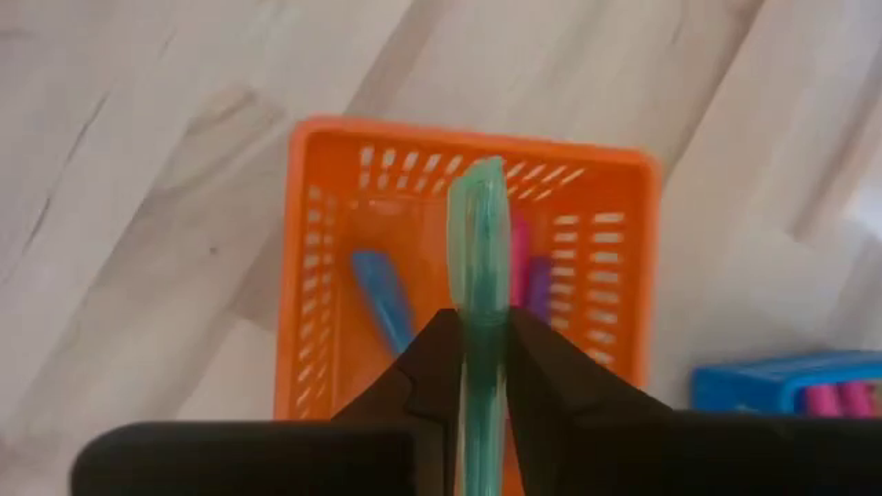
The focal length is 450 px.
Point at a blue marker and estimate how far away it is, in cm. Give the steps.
Position in the image: (382, 309)
Opposite edges: (369, 306), (403, 291)
Size in the image = √((403 - 369)² + (306 - 291)²) = 37 px
Physical size ≈ 1.5 cm
Depth = focal length × physical size / size in the image = 450 × 1.5 / 37 = 18.2 cm
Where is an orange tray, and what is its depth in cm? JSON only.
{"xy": [327, 248], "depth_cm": 15.8}
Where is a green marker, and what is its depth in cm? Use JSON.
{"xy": [480, 276], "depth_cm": 10.1}
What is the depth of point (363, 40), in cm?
17.7
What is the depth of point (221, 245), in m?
0.170
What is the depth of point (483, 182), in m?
0.103
